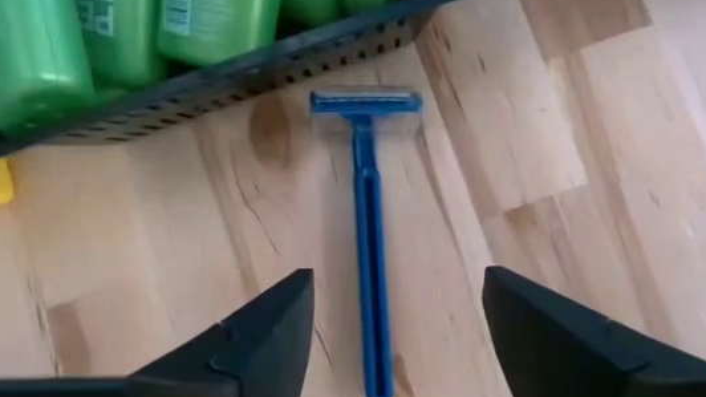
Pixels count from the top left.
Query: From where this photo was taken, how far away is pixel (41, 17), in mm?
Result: 119 mm.
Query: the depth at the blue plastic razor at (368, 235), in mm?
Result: 158 mm.
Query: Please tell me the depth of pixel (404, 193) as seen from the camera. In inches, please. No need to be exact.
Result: 6 in.
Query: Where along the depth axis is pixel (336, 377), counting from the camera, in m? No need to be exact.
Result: 0.16 m.
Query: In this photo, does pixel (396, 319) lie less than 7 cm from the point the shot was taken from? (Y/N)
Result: N.
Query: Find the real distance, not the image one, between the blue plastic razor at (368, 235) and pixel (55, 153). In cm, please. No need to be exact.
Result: 13 cm.
